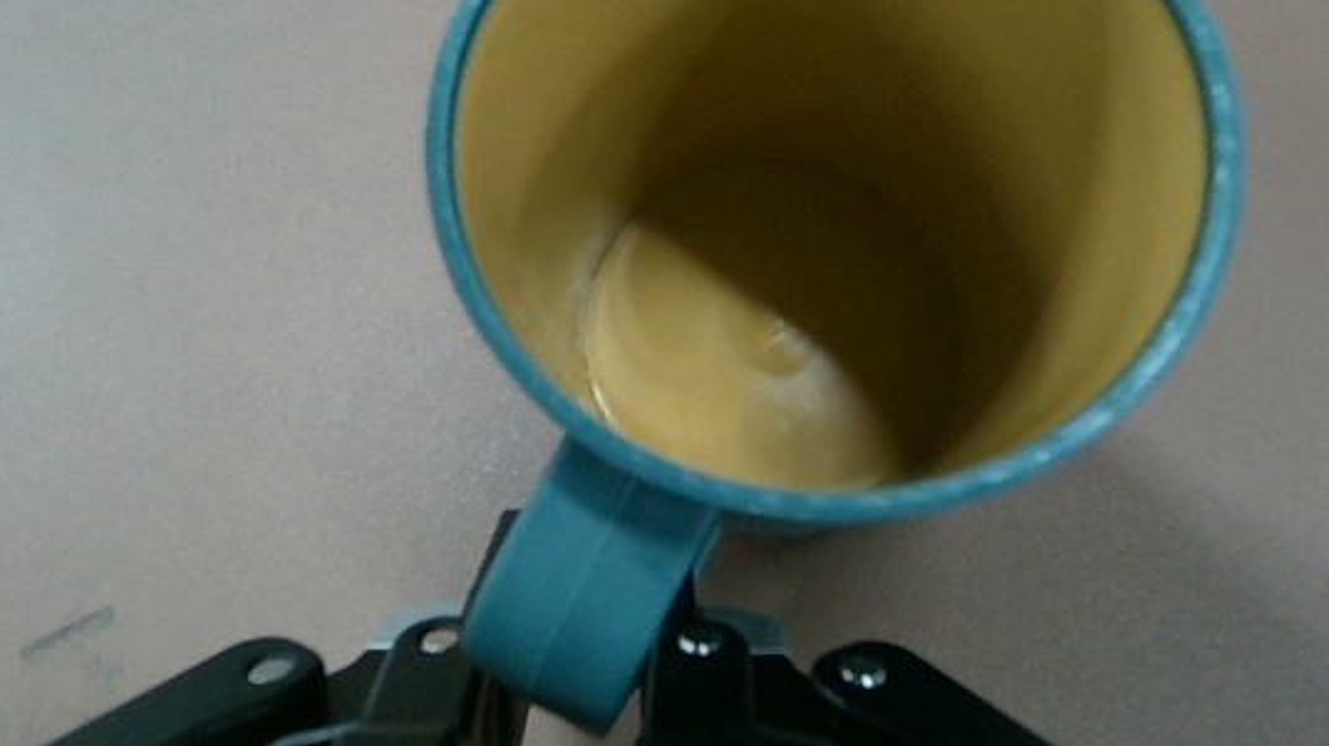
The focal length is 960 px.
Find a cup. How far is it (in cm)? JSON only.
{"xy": [834, 132], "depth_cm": 15.7}
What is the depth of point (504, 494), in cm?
19.4
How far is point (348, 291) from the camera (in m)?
0.243
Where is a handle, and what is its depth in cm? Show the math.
Position in the image: (571, 605)
Edge pixels: (505, 540), (660, 625)
Apparent size = sqrt((660 - 505)**2 + (625 - 540)**2) = 177 px
Actual size ~ 1.8 cm
Distance from the camera = focal length * actual size / apparent size = 960 * 1.8 / 177 = 9.8 cm
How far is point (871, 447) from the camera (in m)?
0.155
